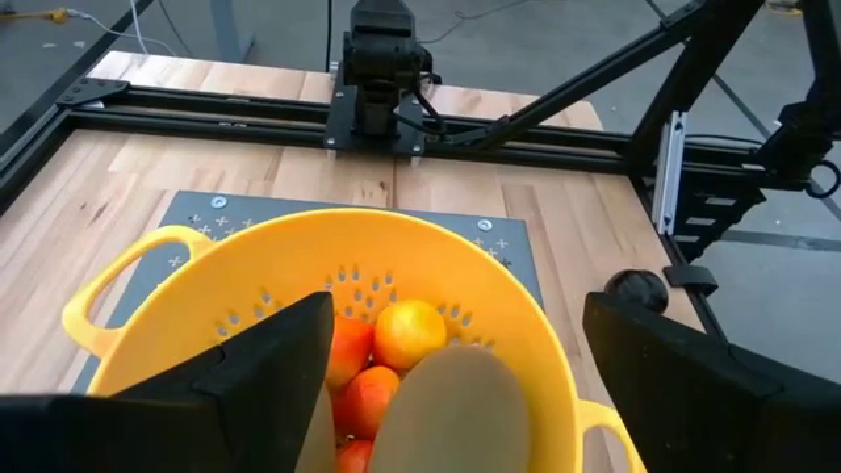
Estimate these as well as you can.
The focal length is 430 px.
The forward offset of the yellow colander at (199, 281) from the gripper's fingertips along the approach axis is 4 cm.
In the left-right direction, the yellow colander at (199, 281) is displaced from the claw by 9 cm left.
